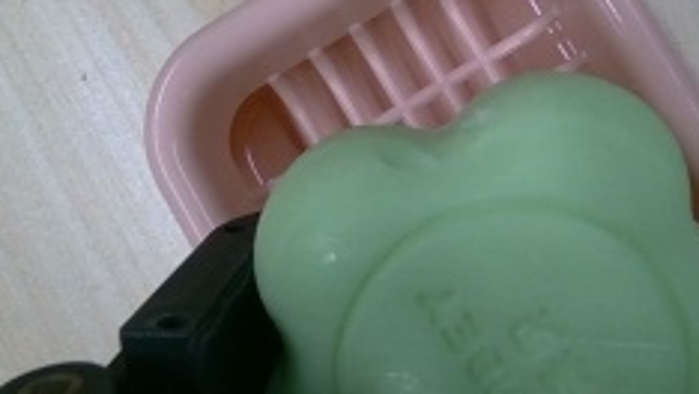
nearest pick (the pink soap dish at x=404, y=10, the green flower-shaped soap bar at x=509, y=323) - the green flower-shaped soap bar
camera range to pixel x=572, y=108 - 69 mm
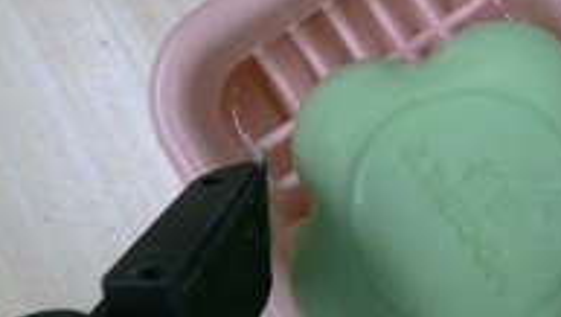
nearest pick (the green flower-shaped soap at x=472, y=216, the pink slatted soap dish at x=202, y=62) - the green flower-shaped soap
camera range to pixel x=97, y=30 - 170 mm
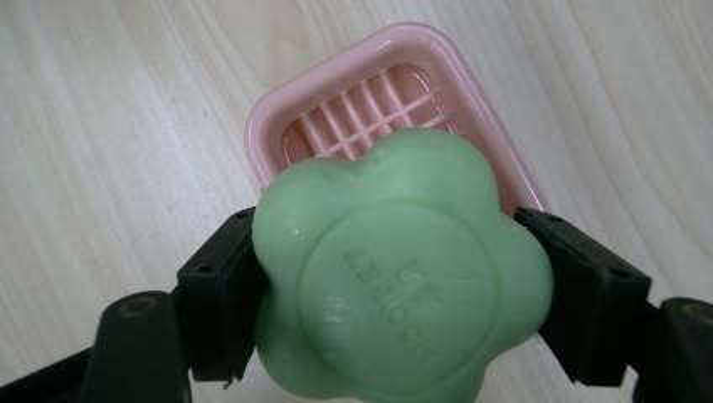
nearest pick (pixel x=500, y=215, the soap dish at x=278, y=126) - pixel x=500, y=215
camera range to the green soap at x=401, y=277 - 68 mm
